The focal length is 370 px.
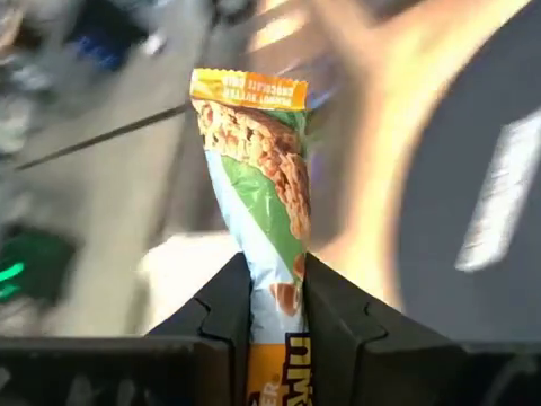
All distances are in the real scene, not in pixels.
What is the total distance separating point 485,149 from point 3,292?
112.65 inches

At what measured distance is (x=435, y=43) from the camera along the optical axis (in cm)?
29.5

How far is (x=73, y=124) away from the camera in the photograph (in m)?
3.41

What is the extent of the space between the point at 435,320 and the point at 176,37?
108.84 inches

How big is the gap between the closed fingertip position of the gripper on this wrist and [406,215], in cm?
18.1

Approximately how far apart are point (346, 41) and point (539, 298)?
26.4cm

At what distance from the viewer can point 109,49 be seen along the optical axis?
2.91 metres

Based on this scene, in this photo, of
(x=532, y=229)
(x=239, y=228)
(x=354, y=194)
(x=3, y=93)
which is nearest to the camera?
(x=239, y=228)

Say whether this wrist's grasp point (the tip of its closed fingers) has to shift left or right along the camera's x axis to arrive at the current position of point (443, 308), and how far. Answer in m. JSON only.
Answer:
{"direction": "right", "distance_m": 0.104}

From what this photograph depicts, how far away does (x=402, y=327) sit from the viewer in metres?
0.06

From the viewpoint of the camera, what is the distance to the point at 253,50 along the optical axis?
0.45 m

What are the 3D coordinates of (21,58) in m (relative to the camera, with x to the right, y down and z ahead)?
(-2.074, -1.212, 2.878)

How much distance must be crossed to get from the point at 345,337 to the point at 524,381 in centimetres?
3.1

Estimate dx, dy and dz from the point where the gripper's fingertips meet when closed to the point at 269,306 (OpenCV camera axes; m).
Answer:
(-0.001, 0.002, -0.030)

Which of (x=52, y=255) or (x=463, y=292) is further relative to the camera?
(x=52, y=255)

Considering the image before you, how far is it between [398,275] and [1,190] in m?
3.03

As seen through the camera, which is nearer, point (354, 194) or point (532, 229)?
point (532, 229)

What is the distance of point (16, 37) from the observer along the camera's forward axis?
283.1cm

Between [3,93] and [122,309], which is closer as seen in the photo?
[122,309]

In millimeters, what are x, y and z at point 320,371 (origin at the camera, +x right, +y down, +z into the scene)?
(11, 36, 78)

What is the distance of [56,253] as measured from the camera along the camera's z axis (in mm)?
2503

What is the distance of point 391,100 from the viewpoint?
303 mm

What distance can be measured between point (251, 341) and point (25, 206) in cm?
347.4

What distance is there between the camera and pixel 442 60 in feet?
0.94

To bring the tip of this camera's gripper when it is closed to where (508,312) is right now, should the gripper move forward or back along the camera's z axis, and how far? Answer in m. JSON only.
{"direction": "forward", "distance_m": 0.100}

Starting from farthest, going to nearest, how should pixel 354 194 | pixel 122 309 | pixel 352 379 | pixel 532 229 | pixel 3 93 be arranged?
pixel 3 93 → pixel 122 309 → pixel 354 194 → pixel 532 229 → pixel 352 379

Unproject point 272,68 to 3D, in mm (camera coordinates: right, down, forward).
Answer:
(1, -151, 411)
